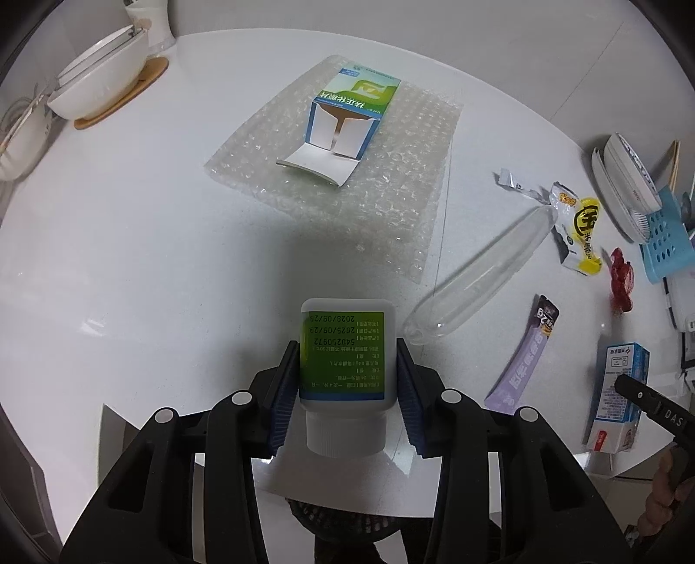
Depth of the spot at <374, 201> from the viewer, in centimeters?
Looks like 18.6 cm.
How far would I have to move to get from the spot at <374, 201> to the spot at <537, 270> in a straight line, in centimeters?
Roughly 15.6 cm in a straight line.
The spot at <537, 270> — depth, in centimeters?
The spot at <537, 270> sits about 19.2 cm away.
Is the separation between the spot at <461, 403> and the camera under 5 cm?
No
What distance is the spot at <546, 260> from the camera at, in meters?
Estimated at 0.197 m.
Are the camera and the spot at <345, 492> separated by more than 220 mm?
No
